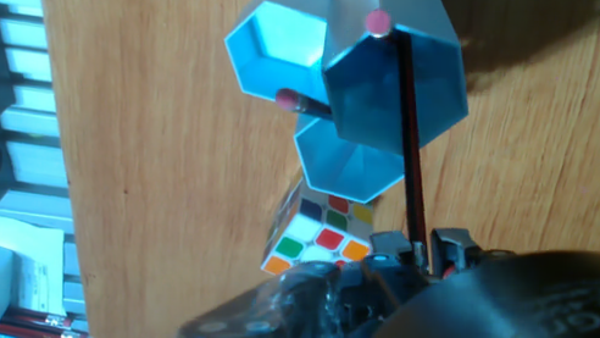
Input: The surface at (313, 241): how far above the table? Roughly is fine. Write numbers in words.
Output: Six centimetres
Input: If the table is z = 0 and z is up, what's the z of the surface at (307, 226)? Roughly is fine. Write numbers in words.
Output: Six centimetres
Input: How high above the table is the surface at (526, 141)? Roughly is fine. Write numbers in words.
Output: Zero centimetres
